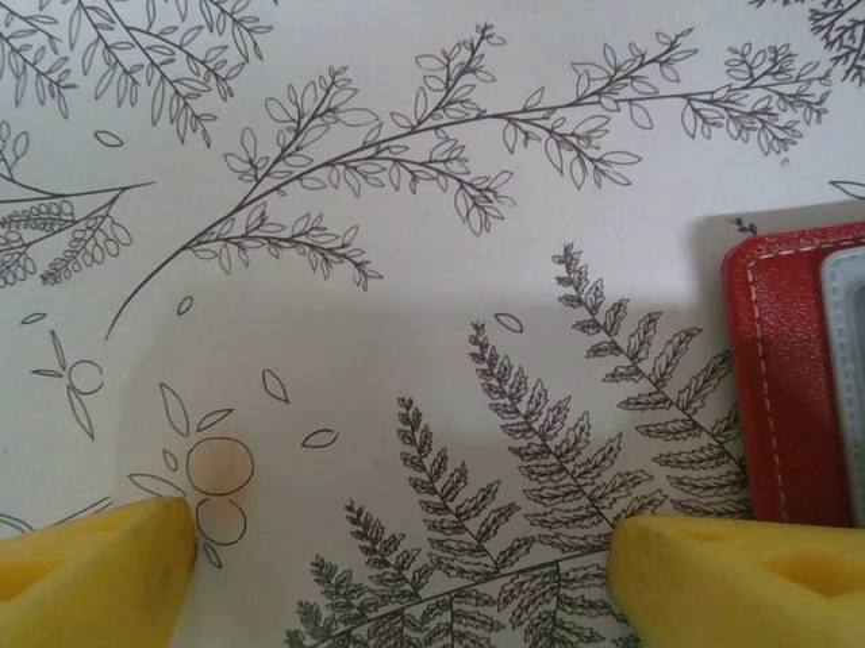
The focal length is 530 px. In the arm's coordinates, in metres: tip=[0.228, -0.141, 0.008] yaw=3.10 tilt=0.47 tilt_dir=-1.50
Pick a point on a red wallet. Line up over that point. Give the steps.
Red wallet: pixel (776, 316)
Going straight down, the gripper lands at: (447, 517)
Gap right in the picture ≈ 0.052 m
Gap up in the picture ≈ 0.035 m
Picture right, in the arm's axes = (cos(yaw), sin(yaw)) = (cos(3.10), sin(3.10)) = (-0.999, 0.042)
Picture up, in the arm's axes = (-sin(yaw), cos(yaw)) = (-0.042, -0.999)
Move = gap right × picture right + gap up × picture up = 0.052 × (-0.999, 0.042) + 0.035 × (-0.042, -0.999) = (-0.053, -0.033) m
Goal = tip + move = (0.228, -0.141) + (-0.053, -0.033) = (0.175, -0.174) m
Length of the move = √((-0.053)² + (-0.033)²) = 0.062 m
Lined up before the move (within 0.02 m)? 0.062 ≥ 0.02, so no
